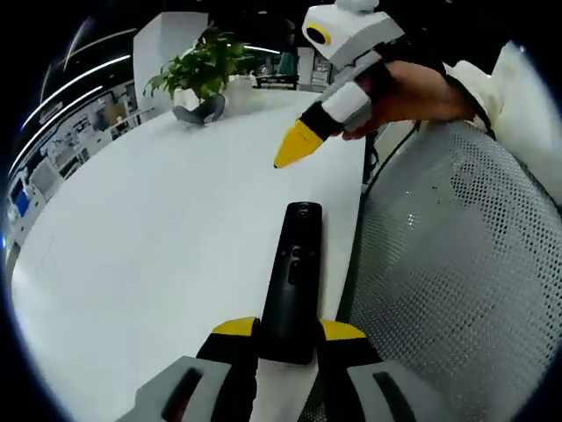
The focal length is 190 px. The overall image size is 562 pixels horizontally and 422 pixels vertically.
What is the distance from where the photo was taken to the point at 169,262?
15.2 centimetres

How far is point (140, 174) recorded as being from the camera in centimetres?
26.8

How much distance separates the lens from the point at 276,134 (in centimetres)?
38.2

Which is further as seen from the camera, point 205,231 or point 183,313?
point 205,231

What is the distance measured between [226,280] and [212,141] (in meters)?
0.330

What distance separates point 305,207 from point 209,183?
0.493 feet

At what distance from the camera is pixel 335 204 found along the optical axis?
0.216m

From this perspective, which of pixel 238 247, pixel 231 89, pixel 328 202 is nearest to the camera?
pixel 238 247

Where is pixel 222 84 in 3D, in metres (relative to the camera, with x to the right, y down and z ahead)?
(-0.214, -0.444, 0.431)

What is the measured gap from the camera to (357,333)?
3.11 inches

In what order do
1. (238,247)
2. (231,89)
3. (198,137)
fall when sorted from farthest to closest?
1. (231,89)
2. (198,137)
3. (238,247)

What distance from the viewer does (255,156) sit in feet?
0.979

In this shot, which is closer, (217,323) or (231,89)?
(217,323)

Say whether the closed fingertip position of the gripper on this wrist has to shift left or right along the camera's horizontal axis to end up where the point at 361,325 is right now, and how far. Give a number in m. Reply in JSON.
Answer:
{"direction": "right", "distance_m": 0.060}

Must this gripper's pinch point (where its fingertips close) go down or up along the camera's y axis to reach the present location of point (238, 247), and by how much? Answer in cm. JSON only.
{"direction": "up", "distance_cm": 3.0}

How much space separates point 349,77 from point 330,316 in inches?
7.01

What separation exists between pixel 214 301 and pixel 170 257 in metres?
0.070

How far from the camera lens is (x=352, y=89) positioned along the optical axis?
9.9 cm

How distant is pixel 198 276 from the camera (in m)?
0.145

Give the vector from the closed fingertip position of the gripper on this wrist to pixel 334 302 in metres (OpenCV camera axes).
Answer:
(0.037, 0.009, 0.009)

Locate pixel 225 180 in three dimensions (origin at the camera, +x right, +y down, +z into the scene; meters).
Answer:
(-0.092, -0.064, 0.245)

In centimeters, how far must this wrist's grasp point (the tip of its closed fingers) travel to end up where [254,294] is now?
3.1

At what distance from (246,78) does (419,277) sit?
65.1 cm

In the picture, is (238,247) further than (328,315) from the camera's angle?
Yes

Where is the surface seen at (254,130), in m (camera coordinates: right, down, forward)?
(-0.087, -0.228, 0.397)

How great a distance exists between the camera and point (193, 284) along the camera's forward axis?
0.140 m

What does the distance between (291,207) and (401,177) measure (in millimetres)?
124
